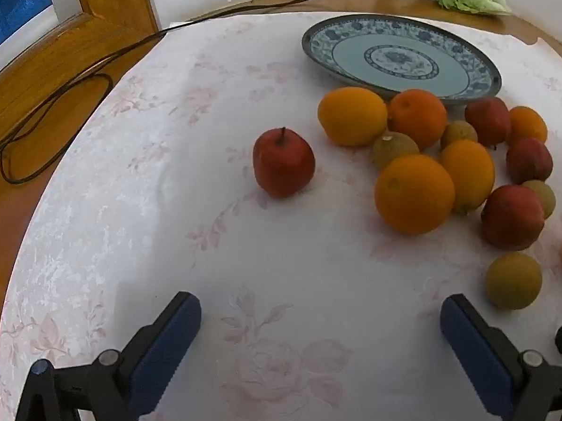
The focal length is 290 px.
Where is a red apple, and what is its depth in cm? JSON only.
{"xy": [283, 158], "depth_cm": 12.6}
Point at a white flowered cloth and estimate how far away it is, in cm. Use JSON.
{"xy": [317, 385], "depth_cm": 9.5}
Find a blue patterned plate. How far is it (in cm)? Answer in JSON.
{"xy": [388, 54], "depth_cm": 22.9}
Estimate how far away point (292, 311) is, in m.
0.112
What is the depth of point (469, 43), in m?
0.230
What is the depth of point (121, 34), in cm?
28.8
